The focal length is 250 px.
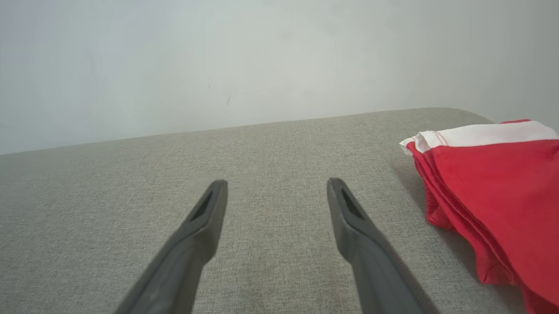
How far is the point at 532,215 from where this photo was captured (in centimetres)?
15.6

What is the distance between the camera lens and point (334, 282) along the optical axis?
166mm

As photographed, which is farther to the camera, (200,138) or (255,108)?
(255,108)

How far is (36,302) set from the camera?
173 millimetres

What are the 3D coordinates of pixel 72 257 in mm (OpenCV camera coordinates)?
(-176, 85, 204)

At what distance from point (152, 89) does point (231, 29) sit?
21.3 cm

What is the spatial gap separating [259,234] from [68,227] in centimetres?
18.7

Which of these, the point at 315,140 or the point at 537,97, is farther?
the point at 537,97

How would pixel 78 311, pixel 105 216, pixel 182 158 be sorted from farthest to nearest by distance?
pixel 182 158, pixel 105 216, pixel 78 311

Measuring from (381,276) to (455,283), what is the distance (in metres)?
0.14

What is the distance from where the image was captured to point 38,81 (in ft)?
1.80

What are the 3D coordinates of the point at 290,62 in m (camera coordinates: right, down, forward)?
(0.024, -0.190, 0.526)

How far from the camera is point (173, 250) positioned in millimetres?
74

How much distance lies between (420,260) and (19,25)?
0.78 meters

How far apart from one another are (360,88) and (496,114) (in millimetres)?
331

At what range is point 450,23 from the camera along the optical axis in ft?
1.59

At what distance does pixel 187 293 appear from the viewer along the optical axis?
6.9cm

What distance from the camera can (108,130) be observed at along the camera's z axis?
59.7 centimetres

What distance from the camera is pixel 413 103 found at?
1.822 feet

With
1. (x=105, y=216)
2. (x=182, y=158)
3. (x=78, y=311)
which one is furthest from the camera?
(x=182, y=158)

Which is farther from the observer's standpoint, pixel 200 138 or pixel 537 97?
pixel 537 97

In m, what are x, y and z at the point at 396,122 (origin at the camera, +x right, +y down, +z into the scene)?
(0.172, -0.050, 0.369)

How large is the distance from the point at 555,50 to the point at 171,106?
2.717 feet
